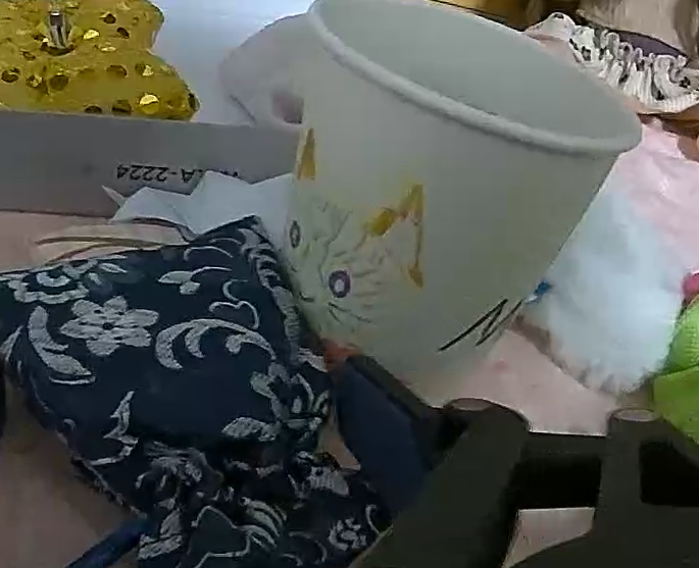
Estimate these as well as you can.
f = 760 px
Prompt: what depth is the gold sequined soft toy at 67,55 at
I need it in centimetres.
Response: About 23.9 cm.

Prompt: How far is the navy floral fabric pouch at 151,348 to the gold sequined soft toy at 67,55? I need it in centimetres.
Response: About 14.5 cm.

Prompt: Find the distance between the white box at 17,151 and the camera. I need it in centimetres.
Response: About 19.7 cm.

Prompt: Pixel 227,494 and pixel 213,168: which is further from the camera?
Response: Pixel 213,168.

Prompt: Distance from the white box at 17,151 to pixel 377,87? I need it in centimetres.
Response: About 11.6 cm.

